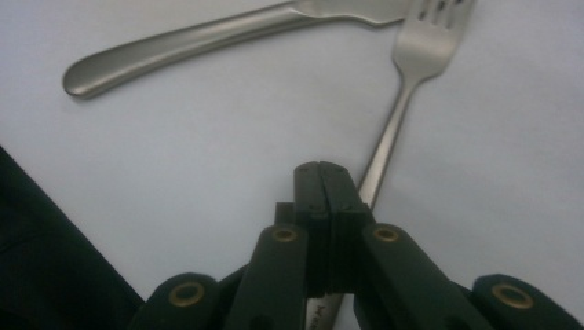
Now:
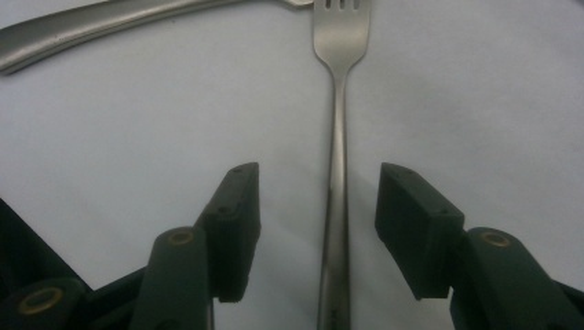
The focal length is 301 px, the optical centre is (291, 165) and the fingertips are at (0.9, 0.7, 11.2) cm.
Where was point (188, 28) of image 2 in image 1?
[266, 49]
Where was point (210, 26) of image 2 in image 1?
[287, 47]
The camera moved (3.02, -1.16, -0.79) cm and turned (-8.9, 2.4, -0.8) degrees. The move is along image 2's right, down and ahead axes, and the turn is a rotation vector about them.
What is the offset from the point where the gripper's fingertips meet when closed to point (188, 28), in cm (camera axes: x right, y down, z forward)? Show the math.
Match in image 1: (266, 49)
Lens distortion: small
With the camera's turn undone = (266, 49) rotated by (8.9, -2.4, 0.8) degrees = (253, -10)
Disparity in x = 253 - 188 = 65 px
Pixels from centre = 253 - 291 = -38 px
Depth = (focal length * move right - pixels from centre * move ahead) / disparity = (301 * 3.02 - (-38) * (-0.79)) / 65 = (909.02 - 30.02) / 65 = 879 / 65 = 13.5 cm
Right of the camera = (x - centre x) * depth / focal length = (188 - 291) * 13.5 / 301 = -4.6 cm
Down from the camera = (y - centre y) * depth / focal length = (28 - 165) * 13.5 / 301 = -6.1 cm
Offset = (right, down, depth) - fingertips = (-4.6, -6.1, 13.5) - (0.9, 0.7, 11.2) = (-5.5, -6.8, 2.3) cm
Between the fingers? no
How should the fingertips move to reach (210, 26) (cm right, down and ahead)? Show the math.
Match in image 1: (287, 47)
Lens distortion: small
With the camera's turn undone = (287, 47) rotated by (8.9, -2.4, 0.8) degrees = (276, -11)
Disparity in x = 276 - 210 = 66 px
Pixels from centre = 276 - 291 = -15 px
Depth = (focal length * move right - pixels from centre * move ahead) / disparity = (301 * 3.02 - (-15) * (-0.79)) / 66 = (909.02 - 11.85) / 66 = 897.17 / 66 = 13.6 cm
Right of the camera = (x - centre x) * depth / focal length = (210 - 291) * 13.6 / 301 = -3.7 cm
Down from the camera = (y - centre y) * depth / focal length = (26 - 165) * 13.6 / 301 = -6.3 cm
Offset = (right, down, depth) - fingertips = (-3.7, -6.3, 13.6) - (0.9, 0.7, 11.2) = (-4.6, -7.0, 2.4) cm
Between the fingers? no
